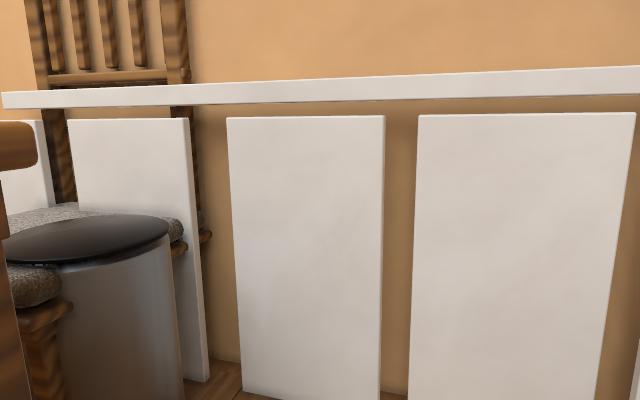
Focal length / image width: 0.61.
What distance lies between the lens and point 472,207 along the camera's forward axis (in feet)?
2.700

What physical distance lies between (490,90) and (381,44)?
0.283m

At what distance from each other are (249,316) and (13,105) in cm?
91.4

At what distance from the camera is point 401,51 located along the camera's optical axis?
0.911 metres

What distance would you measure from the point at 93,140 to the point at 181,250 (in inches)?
15.55

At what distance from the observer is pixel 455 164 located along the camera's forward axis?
816 millimetres

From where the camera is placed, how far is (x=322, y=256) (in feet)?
3.114

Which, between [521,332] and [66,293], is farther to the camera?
[521,332]

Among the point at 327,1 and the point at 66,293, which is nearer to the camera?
the point at 66,293

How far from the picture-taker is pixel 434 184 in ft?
2.745

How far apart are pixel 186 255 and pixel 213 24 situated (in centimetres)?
61.3

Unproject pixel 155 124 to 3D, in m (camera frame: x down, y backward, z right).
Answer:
(-0.193, -1.015, -0.420)

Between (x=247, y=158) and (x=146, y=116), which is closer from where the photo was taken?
(x=247, y=158)

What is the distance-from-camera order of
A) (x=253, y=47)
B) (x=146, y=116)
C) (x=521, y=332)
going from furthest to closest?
(x=146, y=116)
(x=253, y=47)
(x=521, y=332)

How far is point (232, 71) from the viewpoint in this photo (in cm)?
104.6

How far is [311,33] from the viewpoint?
96.4 cm

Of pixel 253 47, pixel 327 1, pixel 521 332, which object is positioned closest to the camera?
pixel 521 332

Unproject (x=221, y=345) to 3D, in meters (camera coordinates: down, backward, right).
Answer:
(0.455, -1.244, -0.308)

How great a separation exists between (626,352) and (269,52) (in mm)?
1094

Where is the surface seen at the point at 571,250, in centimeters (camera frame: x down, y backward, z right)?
(9.9, -78.3, 49.5)

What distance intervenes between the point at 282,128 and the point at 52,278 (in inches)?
21.10

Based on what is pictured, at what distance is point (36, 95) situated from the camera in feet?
3.657

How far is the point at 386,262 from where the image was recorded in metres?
1.025
